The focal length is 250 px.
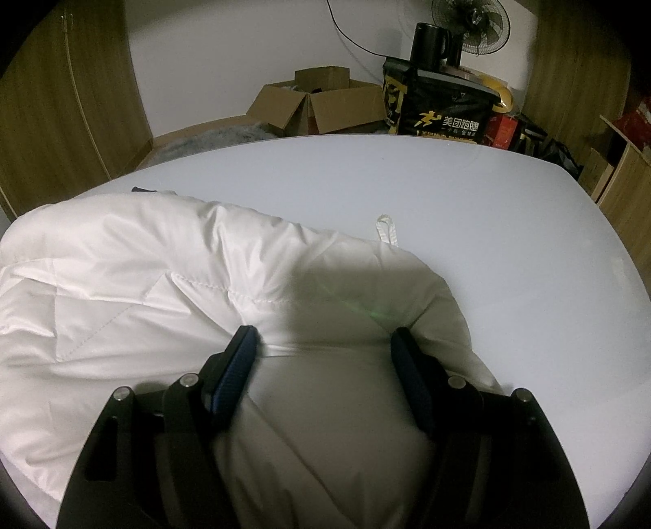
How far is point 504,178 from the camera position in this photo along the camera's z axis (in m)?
0.24

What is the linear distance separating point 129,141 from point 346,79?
1151 millimetres

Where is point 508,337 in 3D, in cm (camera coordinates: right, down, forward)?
(12.2, 4.3, 12.8)

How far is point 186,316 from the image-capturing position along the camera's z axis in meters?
0.12

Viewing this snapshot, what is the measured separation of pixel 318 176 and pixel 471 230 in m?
0.14

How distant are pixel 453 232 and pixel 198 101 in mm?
1536

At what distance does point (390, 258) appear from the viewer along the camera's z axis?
0.13 metres

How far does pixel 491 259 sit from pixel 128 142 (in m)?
1.51

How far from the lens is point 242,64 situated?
38.05 inches

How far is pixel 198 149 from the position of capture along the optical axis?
1.00m

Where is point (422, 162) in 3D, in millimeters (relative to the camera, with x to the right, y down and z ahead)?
(108, -117, 238)

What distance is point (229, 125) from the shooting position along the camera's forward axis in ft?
3.83

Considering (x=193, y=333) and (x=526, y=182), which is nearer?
(x=193, y=333)

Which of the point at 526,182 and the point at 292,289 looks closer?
the point at 292,289

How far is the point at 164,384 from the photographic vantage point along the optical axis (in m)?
0.10

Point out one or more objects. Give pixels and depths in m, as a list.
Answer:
- glossy white counter (468,195): 0.209 m

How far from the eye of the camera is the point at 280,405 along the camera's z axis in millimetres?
95

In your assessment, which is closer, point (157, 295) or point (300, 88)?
point (157, 295)
